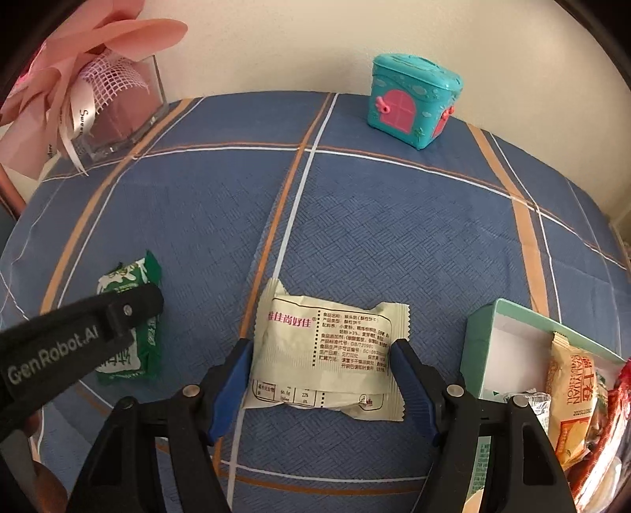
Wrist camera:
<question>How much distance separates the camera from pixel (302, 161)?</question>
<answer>about 17.5 cm</answer>
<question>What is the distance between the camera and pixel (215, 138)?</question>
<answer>about 19.6 cm</answer>
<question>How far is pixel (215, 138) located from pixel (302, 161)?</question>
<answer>about 10.4 cm</answer>
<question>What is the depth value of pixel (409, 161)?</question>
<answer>about 18.4 cm</answer>
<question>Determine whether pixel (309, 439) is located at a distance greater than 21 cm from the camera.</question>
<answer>no</answer>
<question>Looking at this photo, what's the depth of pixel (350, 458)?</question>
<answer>about 9.3 cm</answer>
